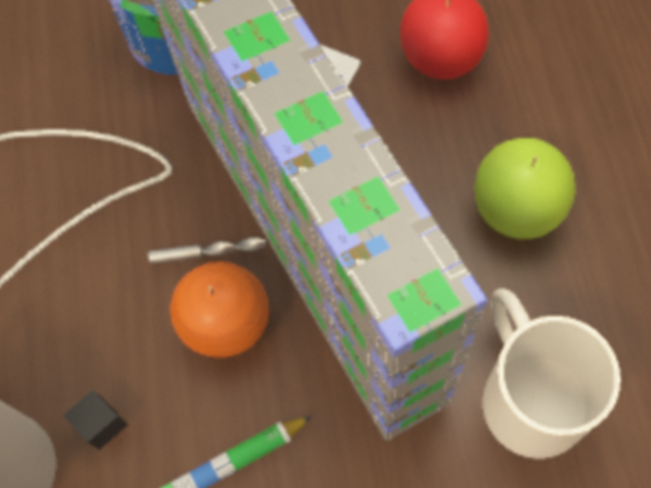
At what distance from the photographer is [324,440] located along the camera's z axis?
56.8 centimetres

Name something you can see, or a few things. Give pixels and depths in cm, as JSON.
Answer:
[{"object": "box", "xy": [304, 154], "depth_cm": 42.3}]

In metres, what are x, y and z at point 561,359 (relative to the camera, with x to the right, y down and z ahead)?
(0.166, 0.081, 0.571)

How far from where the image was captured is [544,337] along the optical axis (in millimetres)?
544

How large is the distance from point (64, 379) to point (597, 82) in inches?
18.37

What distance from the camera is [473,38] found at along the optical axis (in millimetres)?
638

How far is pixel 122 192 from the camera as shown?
651 millimetres

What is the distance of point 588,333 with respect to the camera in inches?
20.17

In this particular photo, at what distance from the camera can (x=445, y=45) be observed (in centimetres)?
63.5

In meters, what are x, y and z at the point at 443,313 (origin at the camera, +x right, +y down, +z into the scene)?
(0.055, 0.032, 0.384)

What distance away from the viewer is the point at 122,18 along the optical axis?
649 mm

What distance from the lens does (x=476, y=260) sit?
618mm
